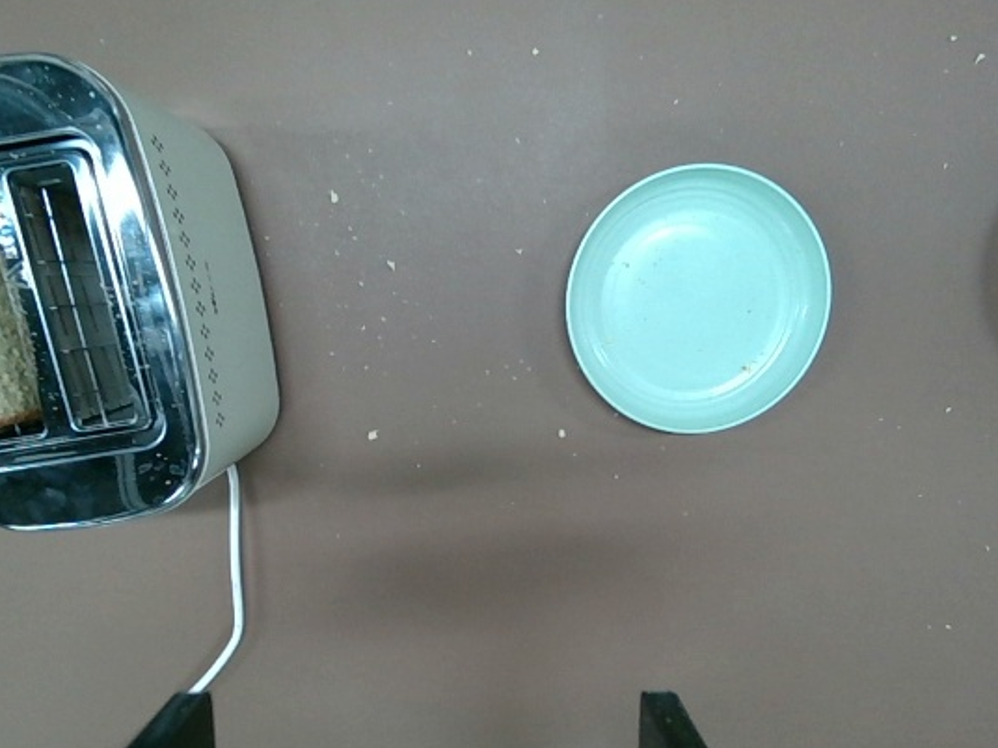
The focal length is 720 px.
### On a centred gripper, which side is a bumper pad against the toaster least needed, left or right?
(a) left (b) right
b

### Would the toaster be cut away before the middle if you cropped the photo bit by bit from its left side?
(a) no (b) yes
b

